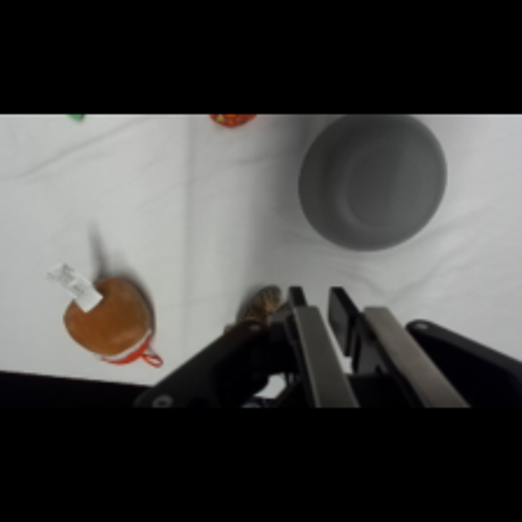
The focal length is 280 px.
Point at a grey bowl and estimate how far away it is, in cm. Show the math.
Position in the image: (374, 180)
Edge pixels: (299, 184), (443, 184)
Apparent size = 443 - 299 = 144 px
True size ~ 15.7 cm
Depth = focal length * true size / apparent size = 280 * 15.7 / 144 = 30.5 cm
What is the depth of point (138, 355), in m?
0.412
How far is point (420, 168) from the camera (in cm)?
29.7
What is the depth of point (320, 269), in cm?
39.7
